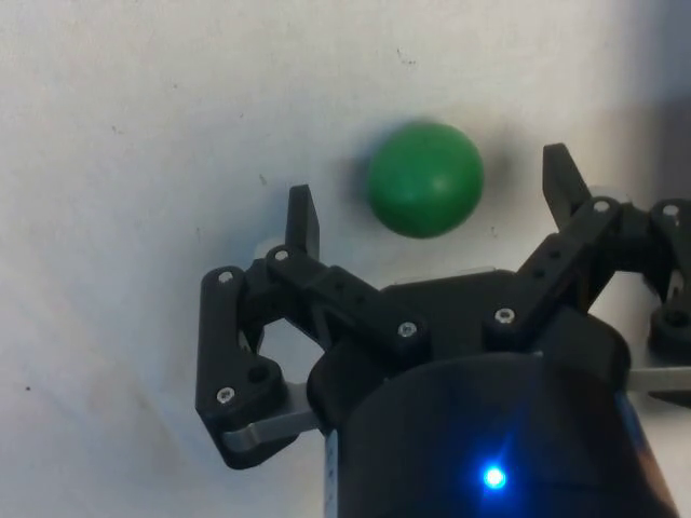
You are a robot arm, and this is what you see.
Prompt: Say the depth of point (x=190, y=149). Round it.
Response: 25cm.

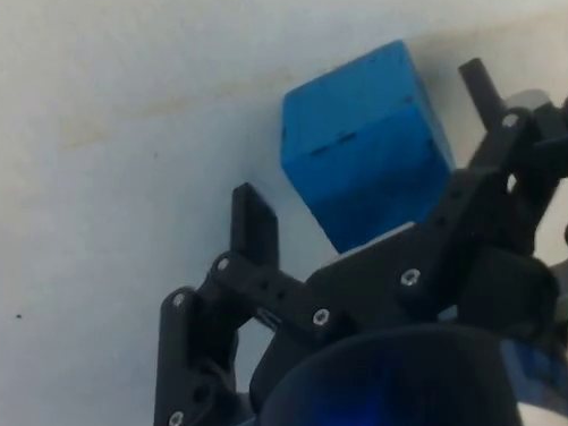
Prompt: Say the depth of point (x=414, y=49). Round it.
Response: 26cm.

